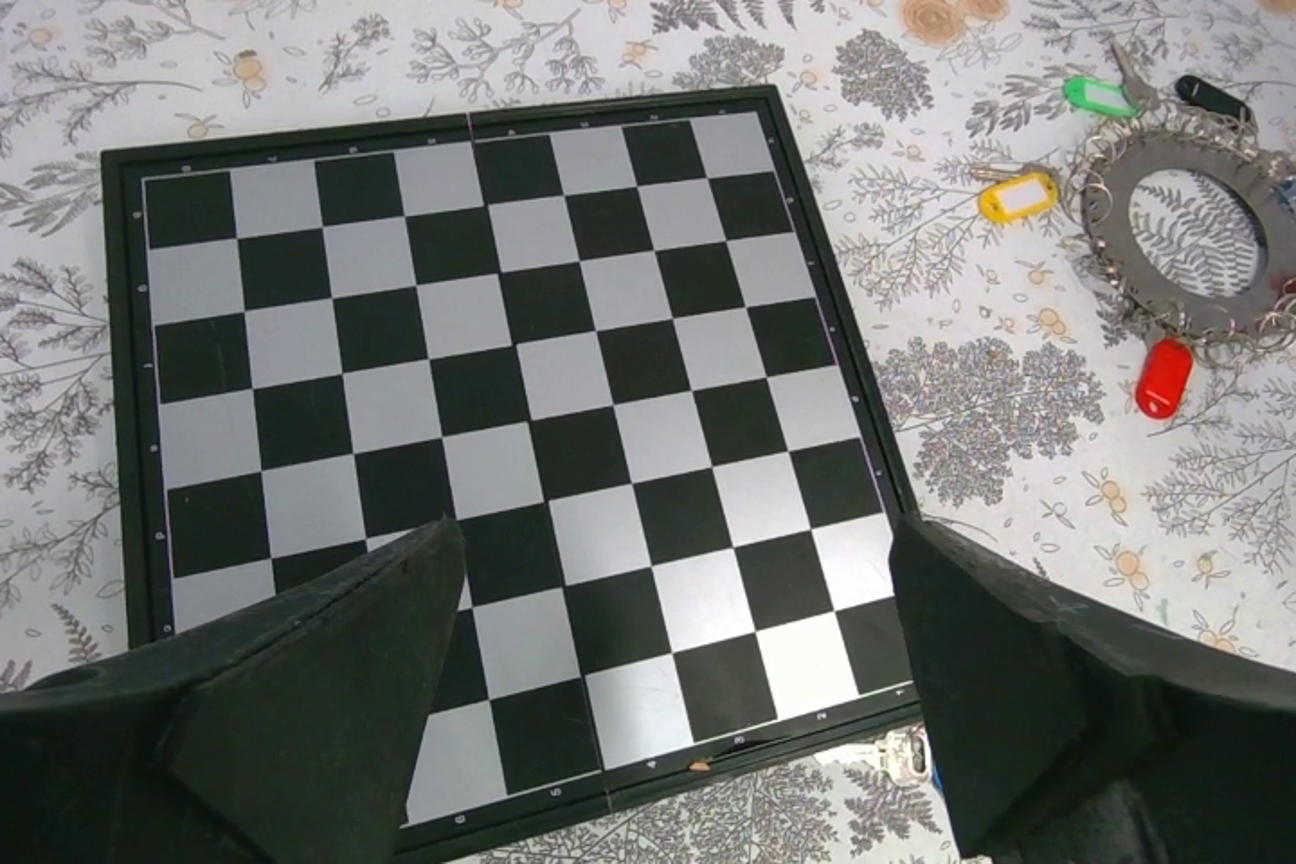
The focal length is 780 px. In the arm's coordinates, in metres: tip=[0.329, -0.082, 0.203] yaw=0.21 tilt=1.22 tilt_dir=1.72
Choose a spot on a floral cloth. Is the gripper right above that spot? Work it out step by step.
Floral cloth: pixel (1239, 521)
Going straight down, the gripper lands at: (614, 629)
Gap right in the picture: about 0.318 m
Gap up in the picture: about 0.060 m
Picture right, in the arm's axes = (cos(yaw), sin(yaw)) = (cos(0.21), sin(0.21)) = (0.978, 0.208)
Picture up, in the arm's axes = (-sin(yaw), cos(yaw)) = (-0.208, 0.978)
Move = gap right * picture right + gap up * picture up = 0.318 * (0.978, 0.208) + 0.060 * (-0.208, 0.978) = (0.299, 0.125) m
Goal = tip + move = (0.329, -0.082) + (0.299, 0.125) = (0.628, 0.043) m
Distance to move = sqrt(0.299^2 + 0.125^2) = 0.324 m
Lined up (within 0.02 m)? 0.324 >= 0.02, so no
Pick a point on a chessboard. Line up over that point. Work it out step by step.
Chessboard: pixel (486, 319)
Going straight down, the gripper lands at: (614, 629)
Gap right in the picture: about -0.060 m
Gap up in the picture: about 0.131 m
Picture right, in the arm's axes = (cos(yaw), sin(yaw)) = (cos(0.21), sin(0.21)) = (0.978, 0.208)
Picture up, in the arm's axes = (-sin(yaw), cos(yaw)) = (-0.208, 0.978)
Move = gap right * picture right + gap up * picture up = -0.060 * (0.978, 0.208) + 0.131 * (-0.208, 0.978) = (-0.086, 0.116) m
Goal = tip + move = (0.329, -0.082) + (-0.086, 0.116) = (0.243, 0.034) m
Distance to move = sqrt((-0.086)^2 + 0.116^2) = 0.144 m
Already lined up (within 0.02 m)? 0.144 >= 0.02, so no
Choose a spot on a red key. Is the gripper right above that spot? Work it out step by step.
Red key: pixel (1170, 360)
Going straight down, the gripper lands at: (614, 629)
Gap right in the picture: about 0.293 m
Gap up in the picture: about 0.145 m
Picture right, in the arm's axes = (cos(yaw), sin(yaw)) = (cos(0.21), sin(0.21)) = (0.978, 0.208)
Picture up, in the arm's axes = (-sin(yaw), cos(yaw)) = (-0.208, 0.978)
Move = gap right * picture right + gap up * picture up = 0.293 * (0.978, 0.208) + 0.145 * (-0.208, 0.978) = (0.256, 0.203) m
Goal = tip + move = (0.329, -0.082) + (0.256, 0.203) = (0.585, 0.121) m
Distance to move = sqrt(0.256^2 + 0.203^2) = 0.327 m
Lined up (within 0.02 m)? 0.327 >= 0.02, so no
